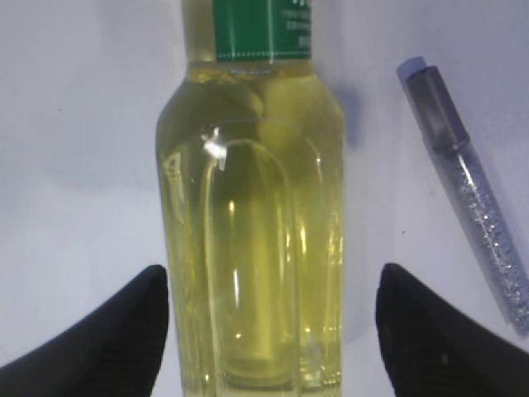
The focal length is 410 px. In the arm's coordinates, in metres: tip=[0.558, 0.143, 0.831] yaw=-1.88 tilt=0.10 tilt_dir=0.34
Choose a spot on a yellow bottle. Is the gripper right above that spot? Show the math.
Yellow bottle: pixel (252, 249)
Spot straight below the gripper: (279, 215)
Error right in the image: about -0.007 m
Error up in the image: about 0.009 m, after correcting for the viewing angle (in raw pixels, the point is below the landing spot)
Image right, in the arm's axes = (cos(yaw), sin(yaw)) = (cos(-1.88), sin(-1.88)) = (-0.304, -0.953)
Image up, in the arm's axes = (-sin(yaw), cos(yaw)) = (0.953, -0.304)
Move = error right * image right + error up * image up = -0.007 * (-0.304, -0.953) + 0.009 * (0.953, -0.304) = (0.011, 0.004) m
New position = tip + move = (0.558, 0.143) + (0.011, 0.004) = (0.569, 0.147) m
Length of the move = sqrt(0.011^2 + 0.004^2) = 0.012 m
Lined up (within 0.02 m)? 0.012 < 0.02, so yes
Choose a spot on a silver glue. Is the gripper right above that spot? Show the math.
Silver glue: pixel (475, 194)
Spot straight below the gripper: (279, 215)
Error right in the image: about 0.078 m
Error up in the image: about 0.015 m
Image right, in the arm's axes = (cos(yaw), sin(yaw)) = (cos(-1.88), sin(-1.88)) = (-0.304, -0.953)
Image up, in the arm's axes = (-sin(yaw), cos(yaw)) = (0.953, -0.304)
Move = error right * image right + error up * image up = 0.078 * (-0.304, -0.953) + 0.015 * (0.953, -0.304) = (-0.009, -0.079) m
New position = tip + move = (0.558, 0.143) + (-0.009, -0.079) = (0.549, 0.064) m
Length of the move = sqrt((-0.009)^2 + (-0.079)^2) = 0.080 m
Lined up (within 0.02 m)? 0.080 >= 0.02, so no
